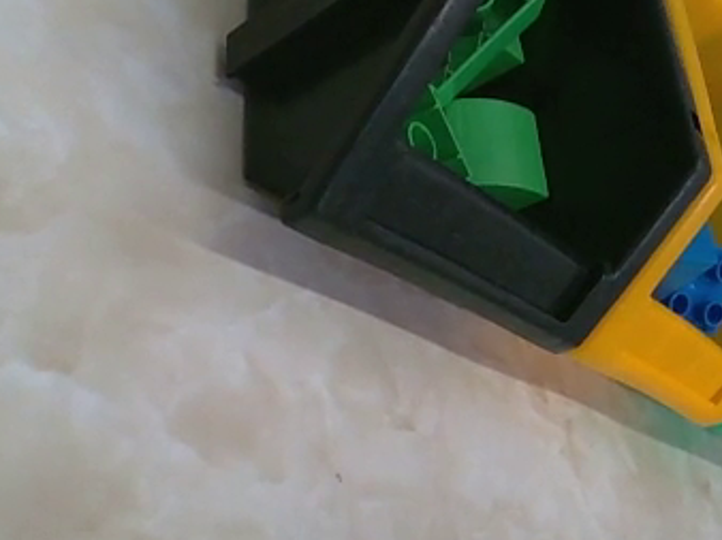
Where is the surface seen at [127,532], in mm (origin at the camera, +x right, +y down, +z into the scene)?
(-44, 50, 154)

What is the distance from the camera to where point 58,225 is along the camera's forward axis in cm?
16.4

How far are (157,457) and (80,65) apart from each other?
0.287 feet

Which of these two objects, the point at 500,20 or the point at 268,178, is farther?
the point at 500,20

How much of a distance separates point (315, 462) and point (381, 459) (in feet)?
0.086

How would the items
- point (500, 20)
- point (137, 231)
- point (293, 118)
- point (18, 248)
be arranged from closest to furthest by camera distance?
point (18, 248), point (137, 231), point (293, 118), point (500, 20)

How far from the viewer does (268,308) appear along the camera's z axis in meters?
0.206

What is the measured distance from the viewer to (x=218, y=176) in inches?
8.16

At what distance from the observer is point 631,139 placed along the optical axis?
0.843 feet

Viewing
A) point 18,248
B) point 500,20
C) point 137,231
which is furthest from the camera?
point 500,20

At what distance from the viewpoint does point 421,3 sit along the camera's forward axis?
180 millimetres

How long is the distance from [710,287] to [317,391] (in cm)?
17.4

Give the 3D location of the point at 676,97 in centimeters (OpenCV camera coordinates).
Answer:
(9.0, -5.0, 25.4)

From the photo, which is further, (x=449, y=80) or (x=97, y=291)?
(x=449, y=80)

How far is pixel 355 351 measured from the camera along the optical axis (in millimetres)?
228

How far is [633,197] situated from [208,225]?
12.6 cm

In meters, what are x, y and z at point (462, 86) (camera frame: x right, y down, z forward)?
(0.031, -0.057, 0.268)

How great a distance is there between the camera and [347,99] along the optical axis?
7.39 inches

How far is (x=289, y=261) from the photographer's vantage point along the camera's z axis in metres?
0.218

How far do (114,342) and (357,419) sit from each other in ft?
0.251

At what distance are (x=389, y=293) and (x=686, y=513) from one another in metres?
0.211

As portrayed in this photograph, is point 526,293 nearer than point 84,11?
No

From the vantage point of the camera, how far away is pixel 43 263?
0.521ft
